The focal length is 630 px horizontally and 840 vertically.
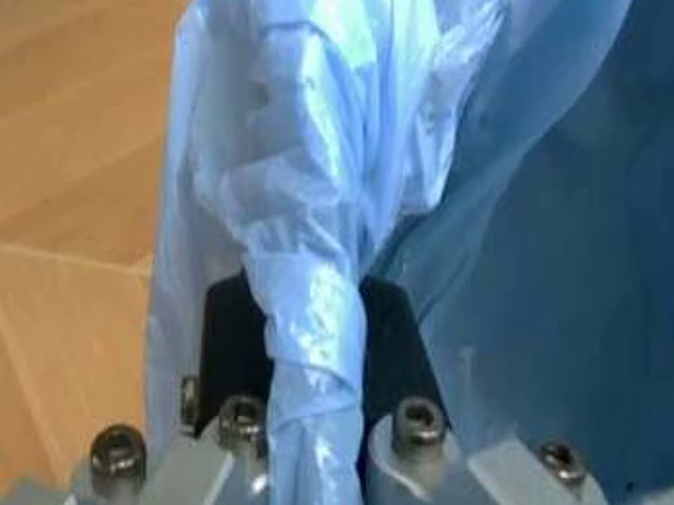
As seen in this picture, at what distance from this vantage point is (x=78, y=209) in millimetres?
665

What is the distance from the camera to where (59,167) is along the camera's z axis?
0.701 metres

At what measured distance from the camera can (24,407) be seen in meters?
0.527

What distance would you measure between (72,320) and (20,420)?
0.093 meters

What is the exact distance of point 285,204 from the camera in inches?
4.18

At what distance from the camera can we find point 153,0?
0.919 m

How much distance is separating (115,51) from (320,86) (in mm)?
816

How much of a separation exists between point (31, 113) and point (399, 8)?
754mm

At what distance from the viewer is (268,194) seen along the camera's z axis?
4.25 inches

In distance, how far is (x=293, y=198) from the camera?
0.105 meters

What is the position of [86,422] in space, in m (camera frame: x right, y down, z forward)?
(-0.222, 0.113, 0.526)

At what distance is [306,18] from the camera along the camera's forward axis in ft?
0.362

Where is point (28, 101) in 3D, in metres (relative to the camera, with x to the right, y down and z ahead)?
(-0.400, -0.148, 0.763)

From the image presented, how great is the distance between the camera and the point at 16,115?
2.442ft

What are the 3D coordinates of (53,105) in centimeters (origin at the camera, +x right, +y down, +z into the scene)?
(-36.6, -14.3, 76.4)
